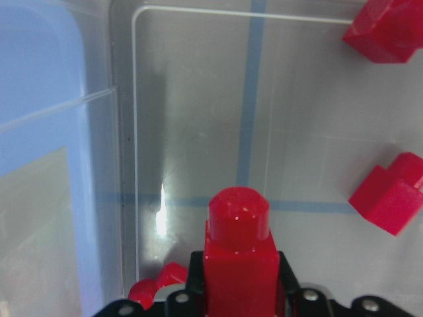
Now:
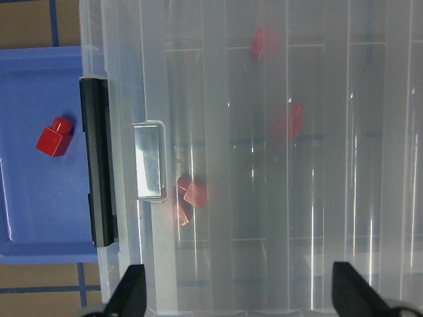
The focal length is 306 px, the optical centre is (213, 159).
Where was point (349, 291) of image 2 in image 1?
on the gripper
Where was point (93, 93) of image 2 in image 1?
out of view
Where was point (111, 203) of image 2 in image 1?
out of view
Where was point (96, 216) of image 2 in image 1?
out of view
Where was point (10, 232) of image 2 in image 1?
out of view
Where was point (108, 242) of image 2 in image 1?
out of view
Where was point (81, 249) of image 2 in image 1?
out of view
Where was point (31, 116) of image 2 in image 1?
out of view
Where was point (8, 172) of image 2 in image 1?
out of view
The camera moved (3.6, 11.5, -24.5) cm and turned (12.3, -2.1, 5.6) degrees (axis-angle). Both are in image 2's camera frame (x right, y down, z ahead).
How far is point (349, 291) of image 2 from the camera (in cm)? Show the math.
In image 1: it moves with the camera, so can't triangulate
Depth ≈ 12.6 cm
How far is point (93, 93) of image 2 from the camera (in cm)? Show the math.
In image 1: out of view, so can't triangulate
Depth ≈ 30.9 cm
